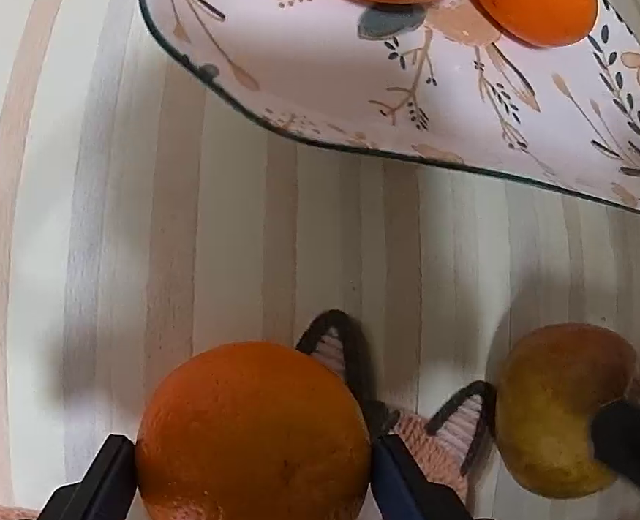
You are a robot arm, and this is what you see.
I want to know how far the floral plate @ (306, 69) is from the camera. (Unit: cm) 15.7
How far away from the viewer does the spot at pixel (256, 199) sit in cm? 15.4
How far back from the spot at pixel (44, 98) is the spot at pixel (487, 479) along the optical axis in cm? 2.6
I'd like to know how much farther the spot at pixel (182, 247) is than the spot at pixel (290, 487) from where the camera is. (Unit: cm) 5.0
